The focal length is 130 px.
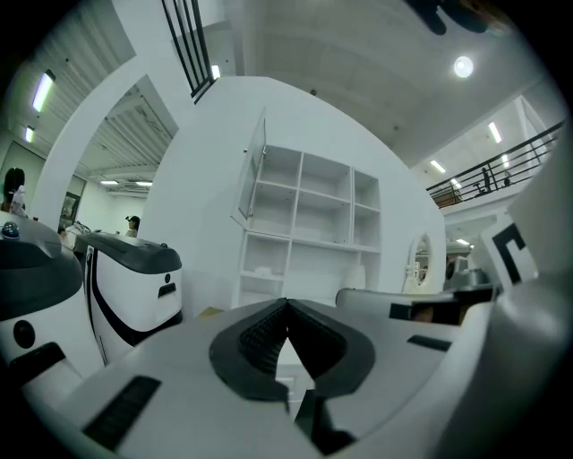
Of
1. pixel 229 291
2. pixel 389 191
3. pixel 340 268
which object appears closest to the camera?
pixel 229 291

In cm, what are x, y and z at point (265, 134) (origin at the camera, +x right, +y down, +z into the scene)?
(-14.0, -64.7, 79.5)

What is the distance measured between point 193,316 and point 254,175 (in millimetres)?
1202

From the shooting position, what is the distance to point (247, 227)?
31.11 inches

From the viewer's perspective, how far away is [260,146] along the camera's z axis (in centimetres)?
74.9

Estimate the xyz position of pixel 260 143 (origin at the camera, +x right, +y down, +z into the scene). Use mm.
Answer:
(-154, -512, 709)

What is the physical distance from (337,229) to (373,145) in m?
1.410

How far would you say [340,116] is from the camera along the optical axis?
145.6 centimetres

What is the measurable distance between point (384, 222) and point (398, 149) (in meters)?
5.590

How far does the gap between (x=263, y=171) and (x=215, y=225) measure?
0.613 m

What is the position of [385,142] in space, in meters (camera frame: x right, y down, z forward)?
(4.069, -3.642, 4.222)

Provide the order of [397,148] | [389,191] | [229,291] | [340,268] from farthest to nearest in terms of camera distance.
1. [397,148]
2. [389,191]
3. [340,268]
4. [229,291]

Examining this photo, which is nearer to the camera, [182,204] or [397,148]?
[182,204]

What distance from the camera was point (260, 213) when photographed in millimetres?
1065

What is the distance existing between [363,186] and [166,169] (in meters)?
1.971

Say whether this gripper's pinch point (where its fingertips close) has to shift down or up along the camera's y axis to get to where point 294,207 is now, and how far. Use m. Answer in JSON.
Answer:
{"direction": "up", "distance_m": 0.206}

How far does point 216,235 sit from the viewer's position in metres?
1.022

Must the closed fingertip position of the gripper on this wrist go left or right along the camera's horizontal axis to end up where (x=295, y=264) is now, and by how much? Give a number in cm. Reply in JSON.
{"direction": "right", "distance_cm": 6.1}

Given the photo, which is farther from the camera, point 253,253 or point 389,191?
point 389,191

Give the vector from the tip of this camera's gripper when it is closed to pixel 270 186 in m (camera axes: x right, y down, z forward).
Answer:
(-0.112, -0.354, 0.769)

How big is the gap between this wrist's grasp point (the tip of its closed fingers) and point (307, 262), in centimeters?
99.0

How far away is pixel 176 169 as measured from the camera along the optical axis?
106.8 cm

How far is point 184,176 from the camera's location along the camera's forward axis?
3.501ft

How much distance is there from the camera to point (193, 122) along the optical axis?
3.898 feet

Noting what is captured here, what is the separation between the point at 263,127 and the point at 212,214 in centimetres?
76.7

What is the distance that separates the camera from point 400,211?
4.346 feet
